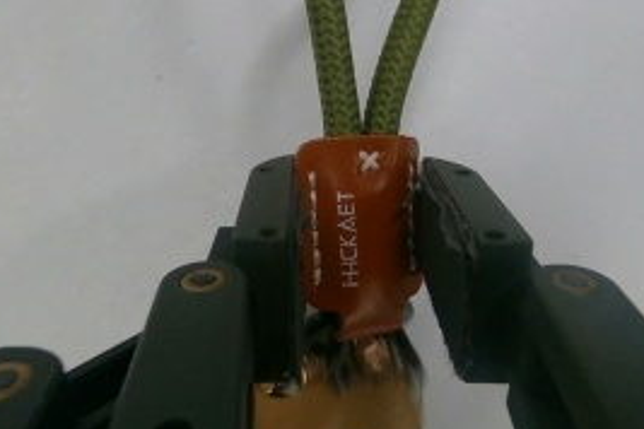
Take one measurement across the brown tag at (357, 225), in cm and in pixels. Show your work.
Actual size: about 3.7 cm
Edge pixels: (356, 138), (360, 336)
Size in the image = sqrt((360 - 356)^2 + (336 - 138)^2) = 198 px
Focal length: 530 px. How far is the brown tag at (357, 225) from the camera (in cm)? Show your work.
Distance from the camera = focal length * actual size / size in the image = 530 * 3.7 / 198 = 9.9 cm
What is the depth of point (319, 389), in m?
0.10
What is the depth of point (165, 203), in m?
0.13
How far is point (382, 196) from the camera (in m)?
0.10
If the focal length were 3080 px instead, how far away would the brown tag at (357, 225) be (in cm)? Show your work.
Distance from the camera = focal length * actual size / size in the image = 3080 * 3.7 / 198 = 57.6 cm
